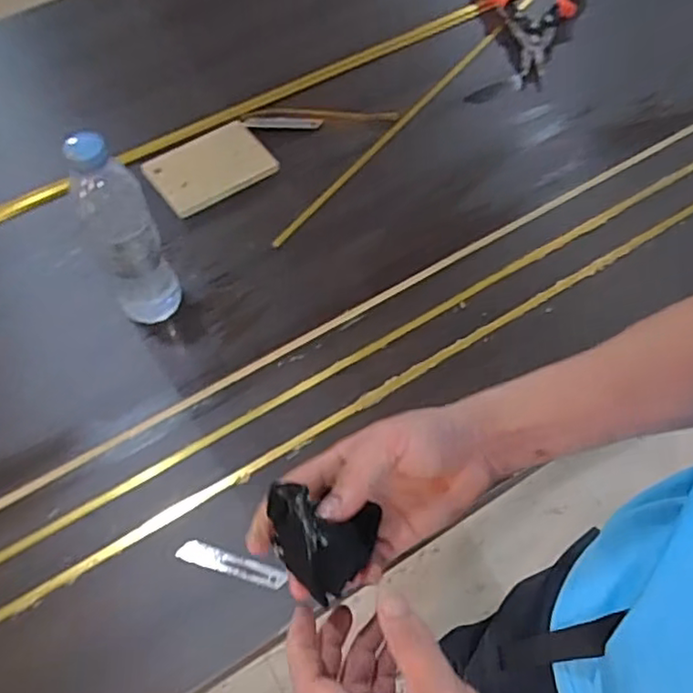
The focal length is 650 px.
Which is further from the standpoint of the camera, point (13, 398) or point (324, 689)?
point (13, 398)

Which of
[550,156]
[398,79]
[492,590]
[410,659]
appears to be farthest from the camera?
[492,590]

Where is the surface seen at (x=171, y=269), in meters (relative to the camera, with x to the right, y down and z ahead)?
(-0.196, -0.084, 0.755)

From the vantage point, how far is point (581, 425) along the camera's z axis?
1.390 feet

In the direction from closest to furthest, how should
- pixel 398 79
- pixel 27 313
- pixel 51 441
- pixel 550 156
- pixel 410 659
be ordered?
pixel 410 659, pixel 51 441, pixel 27 313, pixel 550 156, pixel 398 79

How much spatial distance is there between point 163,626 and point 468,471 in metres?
0.323

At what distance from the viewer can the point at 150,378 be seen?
691 millimetres

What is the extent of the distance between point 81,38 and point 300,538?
88.9 centimetres

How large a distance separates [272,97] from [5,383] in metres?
0.498

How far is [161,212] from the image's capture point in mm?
802

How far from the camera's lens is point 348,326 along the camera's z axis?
72.1 centimetres

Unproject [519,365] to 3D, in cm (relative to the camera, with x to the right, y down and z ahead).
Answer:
(18.5, 2.2, 69.7)

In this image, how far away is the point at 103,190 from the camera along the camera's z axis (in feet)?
2.046

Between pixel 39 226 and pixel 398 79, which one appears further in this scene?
pixel 398 79

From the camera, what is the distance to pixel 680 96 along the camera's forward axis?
907 mm

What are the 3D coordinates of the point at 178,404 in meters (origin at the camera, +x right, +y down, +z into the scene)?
(-0.173, 0.062, 0.674)

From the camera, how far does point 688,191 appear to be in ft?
2.714

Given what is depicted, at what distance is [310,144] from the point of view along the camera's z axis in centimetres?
87.0

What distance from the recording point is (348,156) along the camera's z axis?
0.863 metres

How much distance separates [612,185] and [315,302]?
40.3 cm

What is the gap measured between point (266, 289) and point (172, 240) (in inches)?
5.05

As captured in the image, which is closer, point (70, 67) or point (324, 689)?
point (324, 689)

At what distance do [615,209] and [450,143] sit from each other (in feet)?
0.723
